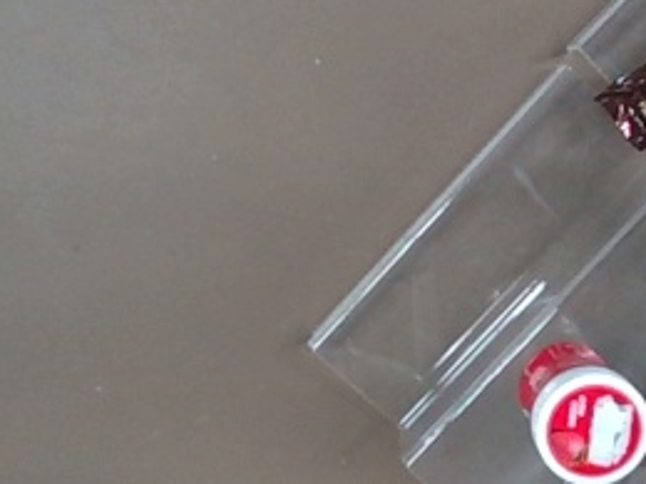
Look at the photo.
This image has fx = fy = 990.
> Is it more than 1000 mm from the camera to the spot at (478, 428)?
No.
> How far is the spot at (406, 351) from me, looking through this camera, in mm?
607
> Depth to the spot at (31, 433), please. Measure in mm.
645
